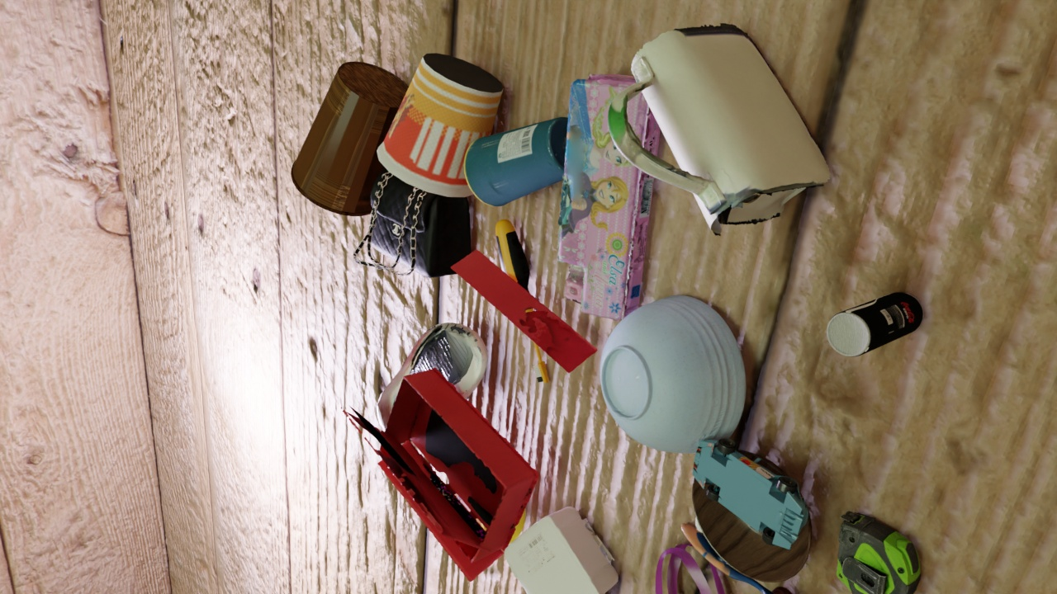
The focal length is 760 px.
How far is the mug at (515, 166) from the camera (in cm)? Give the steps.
Opposite edges: (465, 177), (565, 151)
True span ≈ 10.8 cm
Span in pixels = √((565 - 465)² + (177 - 151)²) = 103 px
Depth = focal length × true span / span in pixels = 760 × 10.8 / 103 = 79.7 cm
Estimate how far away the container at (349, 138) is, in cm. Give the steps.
Opposite edges: (372, 64), (324, 209)
True span ≈ 20.4 cm
Span in pixels = √((372 - 324)² + (209 - 64)²) = 153 px
Depth = focal length × true span / span in pixels = 760 × 20.4 / 153 = 101.3 cm
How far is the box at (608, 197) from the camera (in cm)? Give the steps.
Opposite edges: (619, 74), (597, 315)
True span ≈ 23.2 cm
Span in pixels = √((619 - 597)² + (315 - 74)²) = 242 px
Depth = focal length × true span / span in pixels = 760 × 23.2 / 242 = 72.9 cm
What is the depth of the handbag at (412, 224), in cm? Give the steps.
Opposite edges: (370, 220), (472, 248)
True span ≈ 13.4 cm
Span in pixels = √((472 - 370)² + (248 - 220)²) = 106 px
Depth = focal length × true span / span in pixels = 760 × 13.4 / 106 = 96.1 cm
